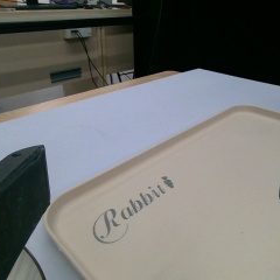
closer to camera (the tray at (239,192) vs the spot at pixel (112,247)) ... spot at pixel (112,247)
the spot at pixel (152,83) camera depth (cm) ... 58.2
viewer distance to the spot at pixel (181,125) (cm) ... 39.0
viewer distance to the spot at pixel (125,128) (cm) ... 37.8
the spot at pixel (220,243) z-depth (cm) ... 19.8
